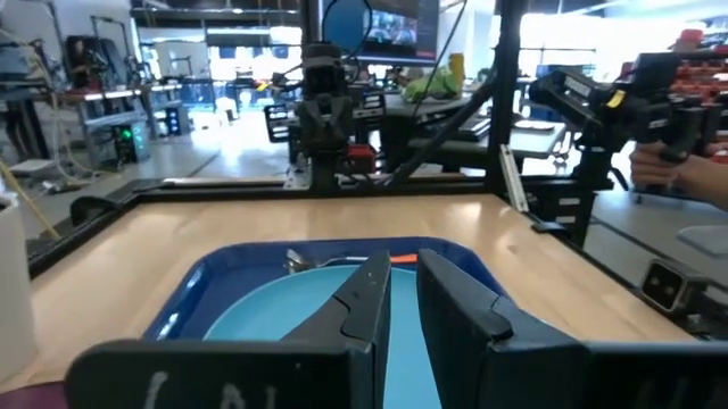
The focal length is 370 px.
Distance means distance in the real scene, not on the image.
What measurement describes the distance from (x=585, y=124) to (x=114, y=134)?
4866 millimetres

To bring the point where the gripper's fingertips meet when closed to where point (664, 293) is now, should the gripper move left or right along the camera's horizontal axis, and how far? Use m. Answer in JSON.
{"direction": "right", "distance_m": 0.302}

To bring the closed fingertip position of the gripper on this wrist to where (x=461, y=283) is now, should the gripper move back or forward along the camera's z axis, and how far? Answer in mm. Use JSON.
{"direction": "back", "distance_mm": 27}

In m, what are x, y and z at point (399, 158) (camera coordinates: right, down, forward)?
(0.088, -0.135, 0.994)

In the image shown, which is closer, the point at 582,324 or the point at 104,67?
the point at 582,324

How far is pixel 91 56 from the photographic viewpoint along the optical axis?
4.150 meters

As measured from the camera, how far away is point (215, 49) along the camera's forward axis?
190.75 inches

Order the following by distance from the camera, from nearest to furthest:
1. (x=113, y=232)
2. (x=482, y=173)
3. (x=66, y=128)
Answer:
(x=113, y=232)
(x=482, y=173)
(x=66, y=128)

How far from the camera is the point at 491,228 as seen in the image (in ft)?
1.975

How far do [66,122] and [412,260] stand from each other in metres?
4.844

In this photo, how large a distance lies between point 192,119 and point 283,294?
5.531m

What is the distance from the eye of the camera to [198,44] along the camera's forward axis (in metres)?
4.811

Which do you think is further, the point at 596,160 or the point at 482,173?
the point at 482,173

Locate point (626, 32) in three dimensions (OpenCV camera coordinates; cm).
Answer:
(301.0, -204.9, 423.0)

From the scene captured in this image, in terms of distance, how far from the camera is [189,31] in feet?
15.690

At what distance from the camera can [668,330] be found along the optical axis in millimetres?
361

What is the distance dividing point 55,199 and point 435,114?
3564 mm

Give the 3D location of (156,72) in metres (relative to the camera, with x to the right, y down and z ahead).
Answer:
(-2.754, -1.785, 4.773)

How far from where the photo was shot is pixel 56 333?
0.350 m

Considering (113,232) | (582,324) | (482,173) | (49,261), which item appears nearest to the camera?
(582,324)

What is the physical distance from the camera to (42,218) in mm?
2497

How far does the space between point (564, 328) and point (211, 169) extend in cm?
402.3

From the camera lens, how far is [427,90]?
1.143 m

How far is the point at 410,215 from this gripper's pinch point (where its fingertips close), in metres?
0.550

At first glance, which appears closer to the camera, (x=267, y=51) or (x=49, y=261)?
(x=49, y=261)

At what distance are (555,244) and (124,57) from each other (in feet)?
18.019

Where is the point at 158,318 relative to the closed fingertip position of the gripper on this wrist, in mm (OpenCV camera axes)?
(-202, 83, 228)
